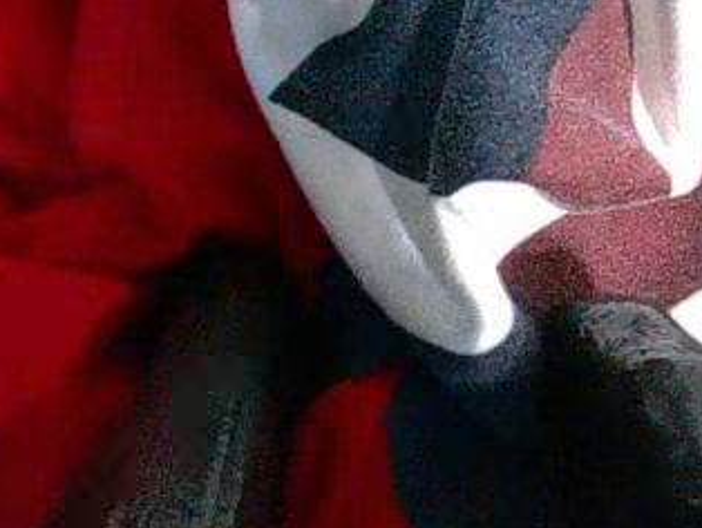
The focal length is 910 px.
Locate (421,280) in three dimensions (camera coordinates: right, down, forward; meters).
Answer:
(0.006, 0.001, 0.076)

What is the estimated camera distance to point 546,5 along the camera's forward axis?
0.074m

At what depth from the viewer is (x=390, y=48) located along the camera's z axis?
0.067 meters

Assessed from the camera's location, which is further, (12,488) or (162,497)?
(12,488)

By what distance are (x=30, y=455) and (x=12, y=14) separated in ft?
0.147

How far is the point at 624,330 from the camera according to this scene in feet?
0.266

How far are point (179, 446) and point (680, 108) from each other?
0.205ft

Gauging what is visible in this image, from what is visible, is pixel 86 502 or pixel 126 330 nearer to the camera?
pixel 86 502

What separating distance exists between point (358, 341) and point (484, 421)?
0.045ft

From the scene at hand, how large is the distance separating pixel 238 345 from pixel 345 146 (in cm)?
1.8

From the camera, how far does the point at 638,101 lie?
3.66 inches

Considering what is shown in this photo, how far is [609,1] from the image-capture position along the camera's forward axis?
84mm

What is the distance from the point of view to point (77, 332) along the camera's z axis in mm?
81

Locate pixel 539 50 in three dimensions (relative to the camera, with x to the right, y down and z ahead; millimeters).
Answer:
(15, -17, 73)

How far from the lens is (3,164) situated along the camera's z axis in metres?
0.095

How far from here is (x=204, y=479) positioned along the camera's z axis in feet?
0.205

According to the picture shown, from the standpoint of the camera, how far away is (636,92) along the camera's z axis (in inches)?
3.64

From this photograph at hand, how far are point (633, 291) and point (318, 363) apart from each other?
34 millimetres

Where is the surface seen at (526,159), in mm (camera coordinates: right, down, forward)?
(14, -9, 74)
